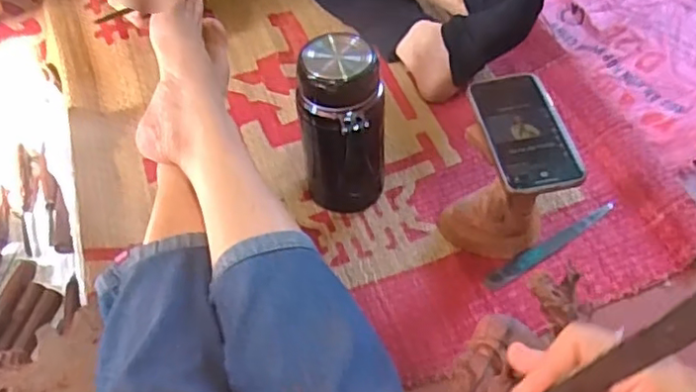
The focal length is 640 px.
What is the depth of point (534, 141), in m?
0.62
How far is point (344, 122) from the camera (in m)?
0.69
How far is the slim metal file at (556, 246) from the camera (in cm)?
75.8
